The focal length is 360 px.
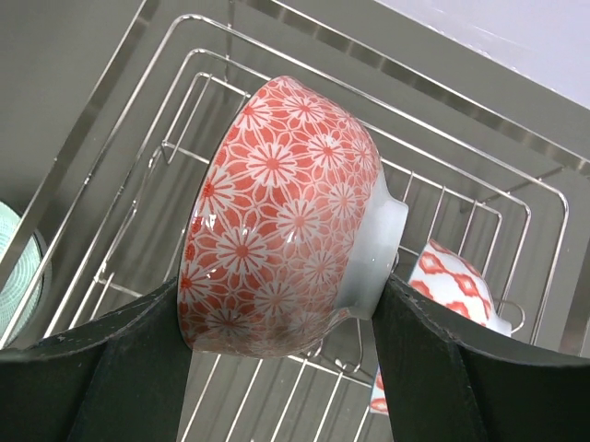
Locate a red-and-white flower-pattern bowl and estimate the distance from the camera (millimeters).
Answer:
(281, 212), 99 millimeters

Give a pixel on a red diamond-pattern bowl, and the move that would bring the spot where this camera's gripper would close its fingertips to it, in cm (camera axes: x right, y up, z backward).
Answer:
[458, 284], offset (9.2, -1.3, -4.6)

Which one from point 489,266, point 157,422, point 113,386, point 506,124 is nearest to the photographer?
point 113,386

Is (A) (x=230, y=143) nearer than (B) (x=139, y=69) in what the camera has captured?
Yes

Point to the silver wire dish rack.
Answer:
[121, 231]

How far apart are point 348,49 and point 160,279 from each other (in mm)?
211

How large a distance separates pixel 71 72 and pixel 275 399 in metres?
0.31

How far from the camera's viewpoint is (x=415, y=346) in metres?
0.09

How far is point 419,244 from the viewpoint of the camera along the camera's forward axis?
0.32 meters

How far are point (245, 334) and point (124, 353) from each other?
39mm

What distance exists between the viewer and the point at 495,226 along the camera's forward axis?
1.087ft

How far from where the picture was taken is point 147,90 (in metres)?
0.29

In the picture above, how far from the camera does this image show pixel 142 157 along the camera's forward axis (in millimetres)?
287

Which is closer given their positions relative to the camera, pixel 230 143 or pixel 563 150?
pixel 230 143

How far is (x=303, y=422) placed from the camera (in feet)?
0.94

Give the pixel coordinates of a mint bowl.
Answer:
[17,269]

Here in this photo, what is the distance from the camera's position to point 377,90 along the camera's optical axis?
1.066ft

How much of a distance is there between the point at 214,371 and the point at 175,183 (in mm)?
151

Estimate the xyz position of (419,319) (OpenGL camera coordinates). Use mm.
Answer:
(31, -24, -89)

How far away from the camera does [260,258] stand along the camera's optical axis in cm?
9.9

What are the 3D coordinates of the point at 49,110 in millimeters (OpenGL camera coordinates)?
(-192, 88, -279)
